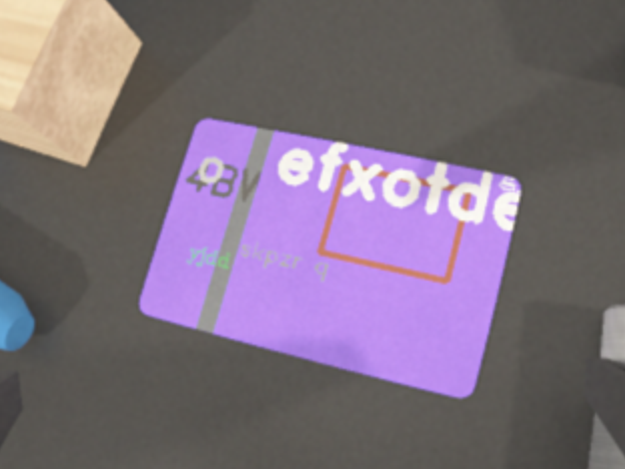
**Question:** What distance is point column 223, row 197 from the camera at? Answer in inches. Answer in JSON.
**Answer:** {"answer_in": 8.2}

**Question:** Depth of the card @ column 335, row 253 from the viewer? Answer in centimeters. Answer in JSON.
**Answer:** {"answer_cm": 19.7}

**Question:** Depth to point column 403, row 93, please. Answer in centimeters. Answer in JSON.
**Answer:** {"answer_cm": 20.6}

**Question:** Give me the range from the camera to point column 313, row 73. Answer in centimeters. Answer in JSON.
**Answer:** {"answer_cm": 21.3}

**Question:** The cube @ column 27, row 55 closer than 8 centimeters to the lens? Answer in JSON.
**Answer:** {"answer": false}

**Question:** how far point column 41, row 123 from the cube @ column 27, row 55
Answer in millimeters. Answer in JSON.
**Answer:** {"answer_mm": 18}

